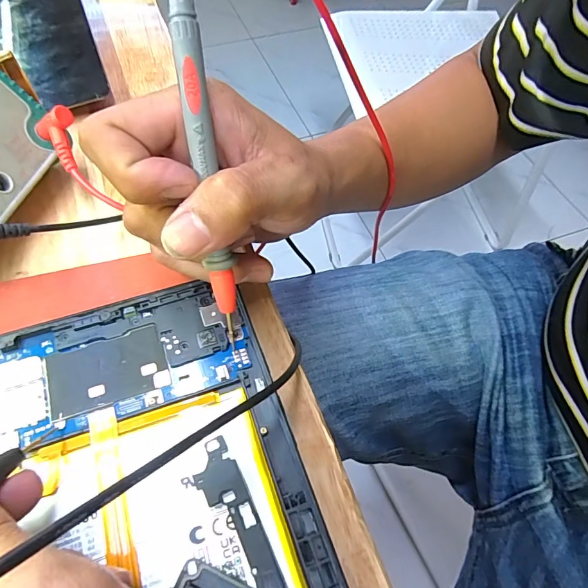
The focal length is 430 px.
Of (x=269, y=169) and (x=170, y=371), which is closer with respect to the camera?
(x=269, y=169)

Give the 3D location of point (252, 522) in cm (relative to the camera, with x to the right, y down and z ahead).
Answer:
(-1.6, 8.2, 15.4)

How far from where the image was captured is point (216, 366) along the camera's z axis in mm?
186

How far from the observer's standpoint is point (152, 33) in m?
0.337

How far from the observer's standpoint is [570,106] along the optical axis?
294mm

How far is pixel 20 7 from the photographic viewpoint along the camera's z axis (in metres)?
0.324

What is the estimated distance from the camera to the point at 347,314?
29.6 cm

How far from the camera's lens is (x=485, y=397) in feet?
1.070

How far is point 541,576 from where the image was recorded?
0.294 metres

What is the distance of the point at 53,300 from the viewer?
7.97 inches

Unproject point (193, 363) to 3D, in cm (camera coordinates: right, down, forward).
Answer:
(-4.5, 3.0, 18.5)

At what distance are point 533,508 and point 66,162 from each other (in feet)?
1.186

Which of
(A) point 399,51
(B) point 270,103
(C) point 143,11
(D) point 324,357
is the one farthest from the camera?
(B) point 270,103

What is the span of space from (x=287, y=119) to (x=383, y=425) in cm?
137.0

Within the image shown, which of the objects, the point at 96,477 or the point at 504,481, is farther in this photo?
the point at 504,481

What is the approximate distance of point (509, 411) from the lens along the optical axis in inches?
12.84

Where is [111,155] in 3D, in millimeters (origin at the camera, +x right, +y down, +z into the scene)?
(-62, -47, 141)

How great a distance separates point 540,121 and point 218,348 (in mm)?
272

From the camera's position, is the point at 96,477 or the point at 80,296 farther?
the point at 80,296

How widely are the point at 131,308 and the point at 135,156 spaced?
7.6 cm

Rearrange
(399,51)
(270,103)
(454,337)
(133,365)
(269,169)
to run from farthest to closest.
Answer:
1. (270,103)
2. (399,51)
3. (454,337)
4. (133,365)
5. (269,169)

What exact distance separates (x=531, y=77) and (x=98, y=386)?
1.036 ft

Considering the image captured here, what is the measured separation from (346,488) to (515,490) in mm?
209
